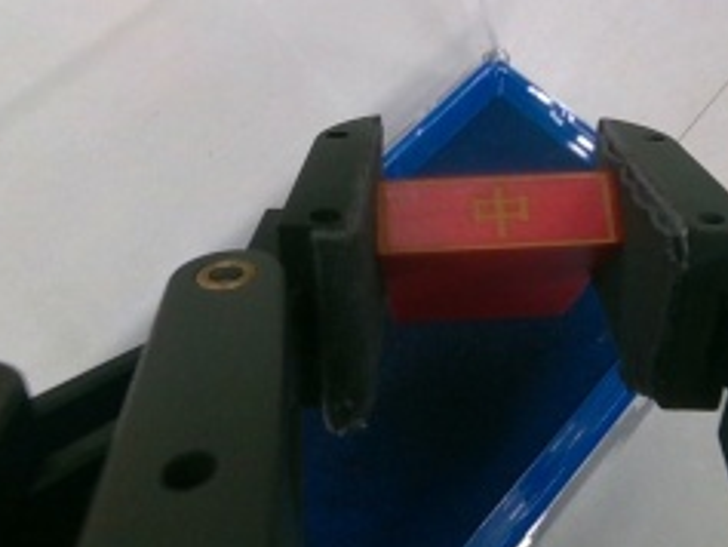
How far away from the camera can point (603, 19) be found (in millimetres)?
195

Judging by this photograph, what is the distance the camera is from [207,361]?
2.58 inches

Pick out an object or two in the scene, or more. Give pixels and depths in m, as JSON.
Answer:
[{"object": "blue tray", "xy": [468, 468], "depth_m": 0.141}, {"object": "red block", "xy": [493, 213], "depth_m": 0.096}]

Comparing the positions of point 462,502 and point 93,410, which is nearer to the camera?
point 93,410

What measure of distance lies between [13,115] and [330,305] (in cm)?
15.8

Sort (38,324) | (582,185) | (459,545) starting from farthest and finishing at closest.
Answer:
1. (38,324)
2. (459,545)
3. (582,185)

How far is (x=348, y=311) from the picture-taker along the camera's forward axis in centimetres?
8.3

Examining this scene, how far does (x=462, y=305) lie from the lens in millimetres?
116

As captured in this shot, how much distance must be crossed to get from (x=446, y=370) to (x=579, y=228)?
0.202 feet

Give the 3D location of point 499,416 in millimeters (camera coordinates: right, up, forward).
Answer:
(30, -31, 144)

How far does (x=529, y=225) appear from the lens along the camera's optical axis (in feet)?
0.313

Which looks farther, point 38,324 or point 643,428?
point 38,324

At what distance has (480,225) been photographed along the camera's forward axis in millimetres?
96

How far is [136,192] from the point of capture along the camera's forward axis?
0.187 meters

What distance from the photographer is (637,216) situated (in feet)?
0.289

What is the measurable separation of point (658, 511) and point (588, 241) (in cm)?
8.6

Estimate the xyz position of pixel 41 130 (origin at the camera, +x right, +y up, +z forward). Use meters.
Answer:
(-0.090, 0.041, 0.197)

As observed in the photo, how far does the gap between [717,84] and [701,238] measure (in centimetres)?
13.7
